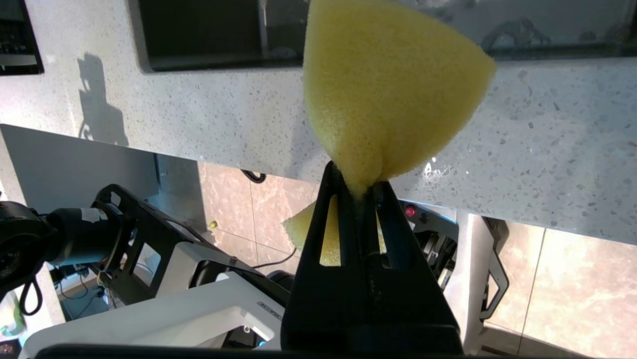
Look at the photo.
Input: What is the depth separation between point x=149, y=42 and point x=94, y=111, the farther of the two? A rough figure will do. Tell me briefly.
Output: 0.09 m.
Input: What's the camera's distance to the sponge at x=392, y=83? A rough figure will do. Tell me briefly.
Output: About 0.09 m.
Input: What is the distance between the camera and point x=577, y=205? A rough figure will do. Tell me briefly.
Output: 0.19 m, roughly.
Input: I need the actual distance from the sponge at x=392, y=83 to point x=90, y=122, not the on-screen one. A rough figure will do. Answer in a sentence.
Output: It's about 0.56 m.
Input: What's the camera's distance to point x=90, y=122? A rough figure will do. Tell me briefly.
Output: Somewhere near 0.51 m.
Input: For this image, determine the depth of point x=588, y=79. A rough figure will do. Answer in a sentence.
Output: Its depth is about 0.17 m.
